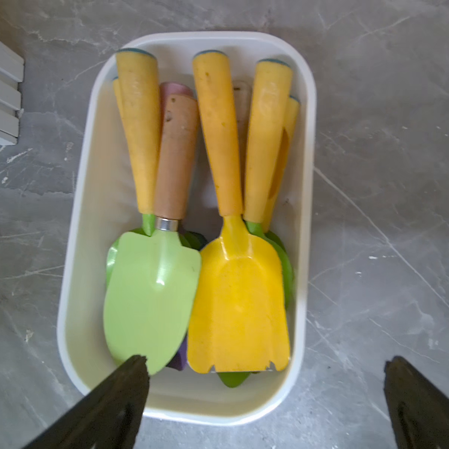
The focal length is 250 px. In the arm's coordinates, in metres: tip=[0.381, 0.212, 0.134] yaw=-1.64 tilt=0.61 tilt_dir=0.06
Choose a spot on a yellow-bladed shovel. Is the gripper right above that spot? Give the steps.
Yellow-bladed shovel: at (238, 295)
Spot straight below the gripper: (270, 321)
Error right in the image ≈ -0.022 m
Error up in the image ≈ 0.017 m
Image right, in the arm's axes = (cos(yaw), sin(yaw)) = (cos(-1.64), sin(-1.64)) = (-0.069, -0.998)
Image up, in the arm's axes = (-sin(yaw), cos(yaw)) = (0.998, -0.069)
Move = error right * image right + error up * image up = -0.022 * (-0.069, -0.998) + 0.017 * (0.998, -0.069) = (0.018, 0.021) m
Target = tip + move = (0.381, 0.212) + (0.018, 0.021) = (0.399, 0.233) m
Distance to move = sqrt(0.018^2 + 0.021^2) = 0.028 m
Lined up (within 0.02 m)? 0.028 >= 0.02, so no
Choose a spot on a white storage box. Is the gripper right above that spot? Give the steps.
White storage box: at (307, 156)
Spot straight below the gripper: (270, 321)
Error right in the image ≈ 0.026 m
Error up in the image ≈ 0.105 m
Image right, in the arm's axes = (cos(yaw), sin(yaw)) = (cos(-1.64), sin(-1.64)) = (-0.069, -0.998)
Image up, in the arm's axes = (-sin(yaw), cos(yaw)) = (0.998, -0.069)
Move = error right * image right + error up * image up = 0.026 * (-0.069, -0.998) + 0.105 * (0.998, -0.069) = (0.103, -0.033) m
Target = tip + move = (0.381, 0.212) + (0.103, -0.033) = (0.484, 0.179) m
Distance to move = sqrt(0.103^2 + (-0.033)^2) = 0.108 m
Lined up (within 0.02 m)? 0.108 >= 0.02, so no
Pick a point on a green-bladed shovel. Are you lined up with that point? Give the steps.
Green-bladed shovel: at (151, 295)
Spot straight below the gripper: (270, 321)
Error right in the image ≈ -0.090 m
Error up in the image ≈ 0.015 m
Image right, in the arm's axes = (cos(yaw), sin(yaw)) = (cos(-1.64), sin(-1.64)) = (-0.069, -0.998)
Image up, in the arm's axes = (-sin(yaw), cos(yaw)) = (0.998, -0.069)
Move = error right * image right + error up * image up = -0.090 * (-0.069, -0.998) + 0.015 * (0.998, -0.069) = (0.021, 0.089) m
Target = tip + move = (0.381, 0.212) + (0.021, 0.089) = (0.402, 0.301) m
Distance to move = sqrt(0.021^2 + 0.089^2) = 0.091 m
Lined up (within 0.02 m)? 0.091 >= 0.02, so no
